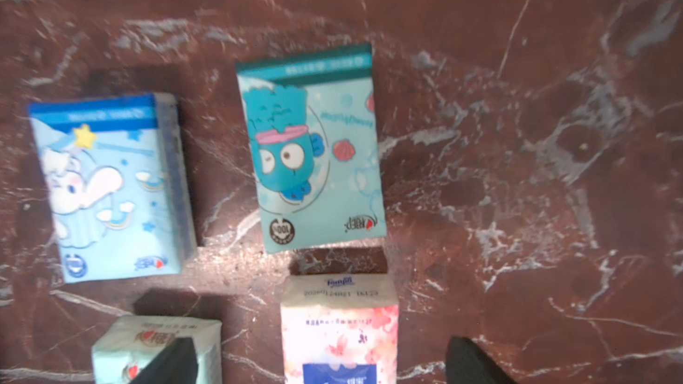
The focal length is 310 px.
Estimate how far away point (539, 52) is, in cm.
14.0
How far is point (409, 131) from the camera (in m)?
0.149
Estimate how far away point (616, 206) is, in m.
0.152
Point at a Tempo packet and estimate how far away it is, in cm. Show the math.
Location: (339, 383)
Opposite edges: (284, 362), (396, 362)
Size in pixels = 396 - 284 = 112 px
Actual size ≈ 5.1 cm
Depth = focal length · actual size / size in pixels = 310 · 5.1 / 112 = 14.1 cm
